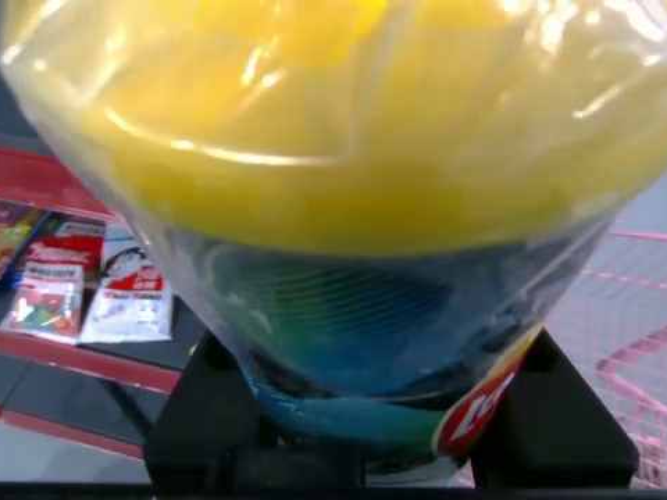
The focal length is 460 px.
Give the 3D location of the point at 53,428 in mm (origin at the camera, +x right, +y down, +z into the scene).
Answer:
(-619, 395, 989)

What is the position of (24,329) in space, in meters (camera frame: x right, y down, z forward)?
(-0.463, 0.120, 0.670)

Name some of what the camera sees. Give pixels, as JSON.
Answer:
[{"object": "blue-green chip can", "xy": [368, 181]}]

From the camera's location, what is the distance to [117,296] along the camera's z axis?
0.674m

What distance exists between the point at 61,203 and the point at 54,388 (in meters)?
0.884

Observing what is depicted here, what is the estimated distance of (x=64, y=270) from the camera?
27.17 inches

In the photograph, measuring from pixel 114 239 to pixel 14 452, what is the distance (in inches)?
27.23

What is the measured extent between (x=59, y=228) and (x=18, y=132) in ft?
1.666

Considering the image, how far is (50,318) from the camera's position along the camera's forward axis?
67.2 cm

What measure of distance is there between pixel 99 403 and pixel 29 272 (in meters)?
0.426

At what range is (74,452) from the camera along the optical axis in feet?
3.372

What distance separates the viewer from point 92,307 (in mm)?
672

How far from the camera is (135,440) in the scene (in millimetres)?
953

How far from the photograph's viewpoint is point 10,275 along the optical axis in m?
0.718

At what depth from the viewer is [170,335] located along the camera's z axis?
670 mm
